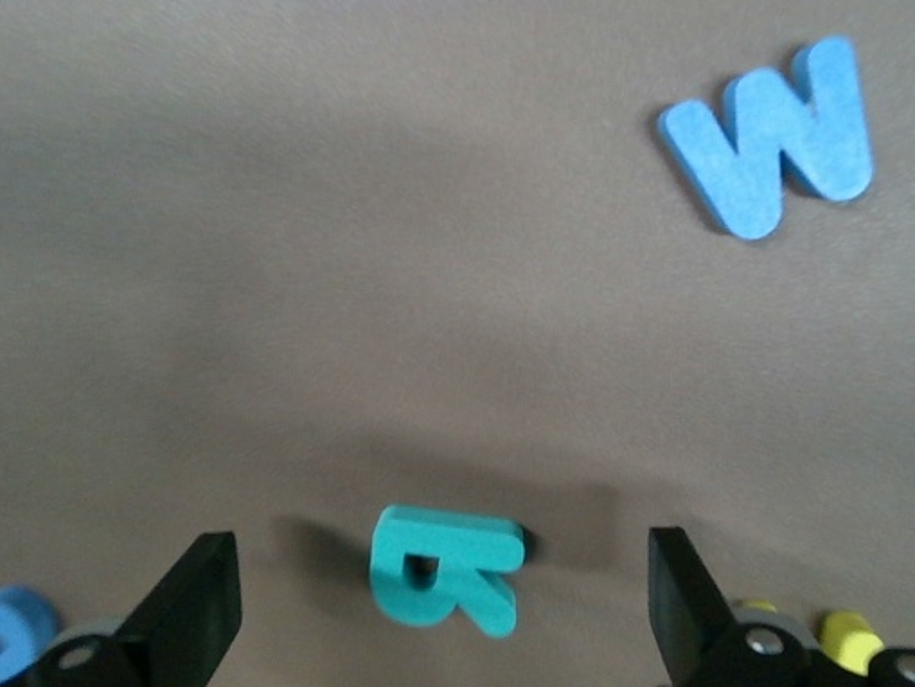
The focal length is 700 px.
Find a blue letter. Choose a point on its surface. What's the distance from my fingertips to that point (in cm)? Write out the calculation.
Where the fingertips would meet: at (445, 538), depth ≈ 16.4 cm
Blue letter: at (817, 133), depth ≈ 13.8 cm
Forward = object depth − fingertip depth = 13.8 − 16.4 = -2.6 cm
Right of the fingertips ≈ 7.6 cm
Down from the fingertips ≈ -9.0 cm
Straight-line distance = √(forward² + right² + down²) = √((-2.6)² + 7.6² + (-9.0)²) = 12.1 cm
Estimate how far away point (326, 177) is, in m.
0.151
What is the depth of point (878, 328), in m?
0.151
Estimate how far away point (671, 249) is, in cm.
15.0
